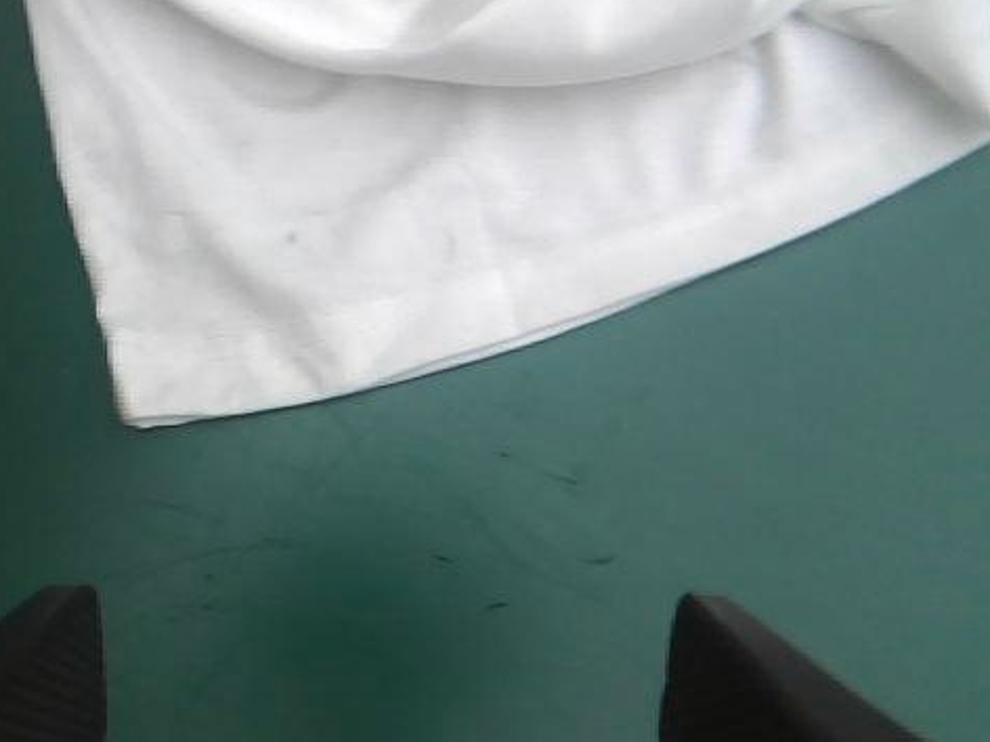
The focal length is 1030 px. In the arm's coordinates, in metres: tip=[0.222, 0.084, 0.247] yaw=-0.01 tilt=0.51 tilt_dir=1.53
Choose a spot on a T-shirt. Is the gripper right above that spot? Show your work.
T-shirt: at (363, 162)
Spot straight below the gripper: (361, 598)
Offset right in the image ~ -0.002 m
Offset up in the image ~ 0.122 m
Image right, in the arm's axes = (cos(yaw), sin(yaw)) = (cos(-0.01), sin(-0.01)) = (1.000, -0.010)
Image up, in the arm's axes = (-sin(yaw), cos(yaw)) = (0.010, 1.000)
Move = offset right * image right + offset up * image up = -0.002 * (1.000, -0.010) + 0.122 * (0.010, 1.000) = (-0.001, 0.122) m
Goal = tip + move = (0.222, 0.084) + (-0.001, 0.122) = (0.221, 0.206) m
Length of the move = sqrt((-0.001)**2 + 0.122**2) = 0.122 m
Lined up (within 0.02 m)? 0.122 >= 0.02, so no
